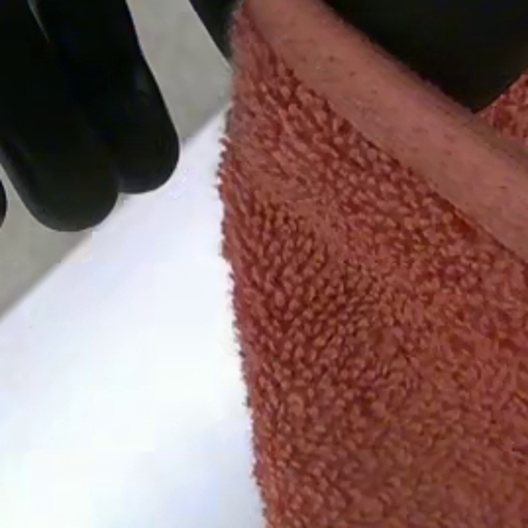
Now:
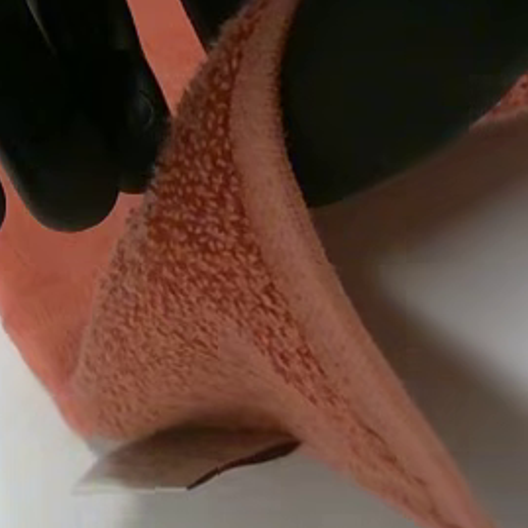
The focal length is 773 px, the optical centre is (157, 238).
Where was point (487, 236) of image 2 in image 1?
out of view
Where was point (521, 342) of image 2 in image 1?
out of view
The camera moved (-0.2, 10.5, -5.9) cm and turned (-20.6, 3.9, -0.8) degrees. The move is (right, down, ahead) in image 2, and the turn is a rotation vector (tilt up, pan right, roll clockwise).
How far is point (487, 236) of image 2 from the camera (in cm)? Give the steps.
In image 1: out of view, so can't triangulate
Depth ≈ 19.1 cm
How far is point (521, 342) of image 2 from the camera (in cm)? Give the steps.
In image 1: out of view, so can't triangulate
Depth ≈ 17.2 cm
